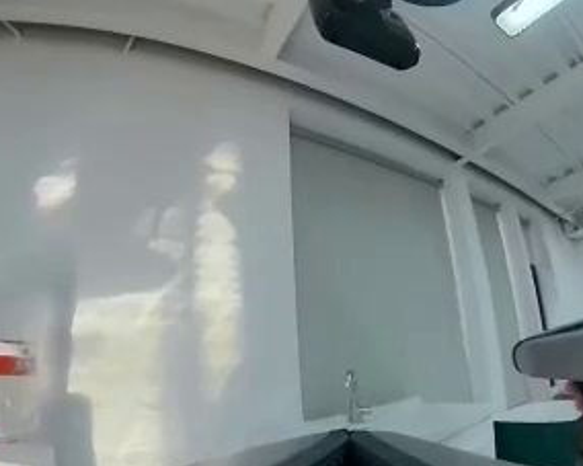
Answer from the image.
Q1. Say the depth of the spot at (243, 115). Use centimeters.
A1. 179.6 cm.

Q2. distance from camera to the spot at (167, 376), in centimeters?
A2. 113.1 cm.

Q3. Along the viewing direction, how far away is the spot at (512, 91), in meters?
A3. 2.037 m.

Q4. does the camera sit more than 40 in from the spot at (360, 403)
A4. Yes.

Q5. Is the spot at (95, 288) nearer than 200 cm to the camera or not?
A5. Yes.

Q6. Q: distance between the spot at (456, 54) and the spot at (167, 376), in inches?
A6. 99.2 in.

